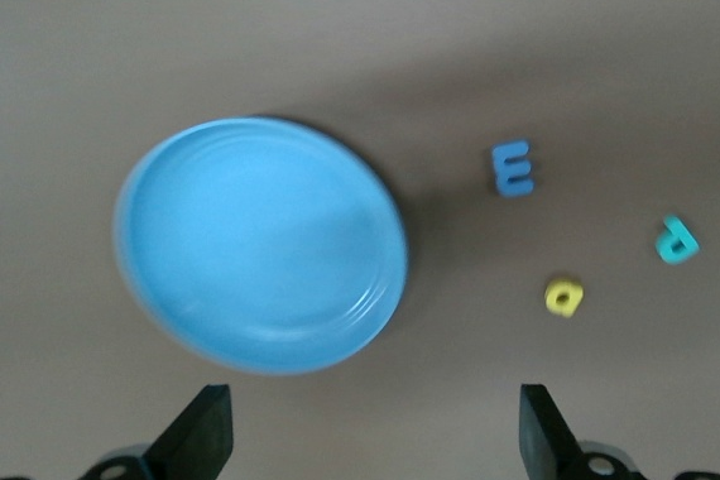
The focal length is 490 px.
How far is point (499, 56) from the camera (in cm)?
31.0
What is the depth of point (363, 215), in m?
0.342
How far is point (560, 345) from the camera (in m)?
0.394
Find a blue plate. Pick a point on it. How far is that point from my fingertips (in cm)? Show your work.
Where the fingertips would meet: at (377, 395), depth: about 16.4 cm
Blue plate: at (262, 241), depth: about 35.5 cm
Forward = object depth - fingertip depth = 35.5 - 16.4 = 19.1 cm
Right of the fingertips: about -9.5 cm
Down from the fingertips: about -3.9 cm
Straight-line distance = sqrt(forward^2 + right^2 + down^2) = sqrt(19.1^2 + (-9.5)^2 + (-3.9)^2) = 21.7 cm
